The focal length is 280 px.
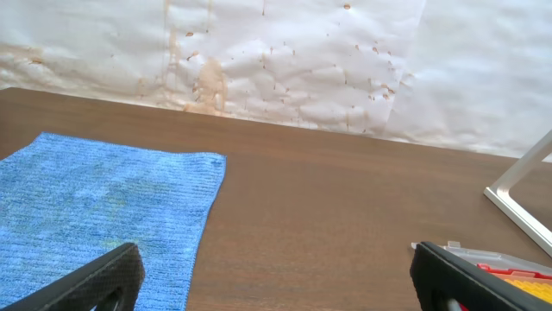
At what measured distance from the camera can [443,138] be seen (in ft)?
2.122

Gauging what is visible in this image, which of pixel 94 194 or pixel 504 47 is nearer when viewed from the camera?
pixel 94 194

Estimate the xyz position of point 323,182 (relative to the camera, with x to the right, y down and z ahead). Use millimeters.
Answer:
(86, 42, 456)

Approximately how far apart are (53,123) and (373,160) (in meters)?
0.597

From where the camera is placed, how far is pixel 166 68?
0.582m

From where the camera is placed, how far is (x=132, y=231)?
12.24 inches

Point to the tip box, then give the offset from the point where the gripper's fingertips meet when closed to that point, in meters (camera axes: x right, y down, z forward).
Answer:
(504, 263), offset (0.292, 0.097, 0.249)

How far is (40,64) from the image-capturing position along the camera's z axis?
0.581m

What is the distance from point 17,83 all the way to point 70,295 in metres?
0.752

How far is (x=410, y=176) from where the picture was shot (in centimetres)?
51.3

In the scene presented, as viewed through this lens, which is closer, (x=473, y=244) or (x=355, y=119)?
(x=473, y=244)

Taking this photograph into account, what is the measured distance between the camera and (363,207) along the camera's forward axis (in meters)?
0.413

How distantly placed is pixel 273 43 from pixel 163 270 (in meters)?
0.457

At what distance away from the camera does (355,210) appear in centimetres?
40.6

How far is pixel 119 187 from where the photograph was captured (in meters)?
0.369

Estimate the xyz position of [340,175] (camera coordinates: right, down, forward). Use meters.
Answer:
(0.121, 0.033, 0.482)

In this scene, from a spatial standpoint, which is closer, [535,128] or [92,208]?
[92,208]

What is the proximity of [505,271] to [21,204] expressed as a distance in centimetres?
52.4
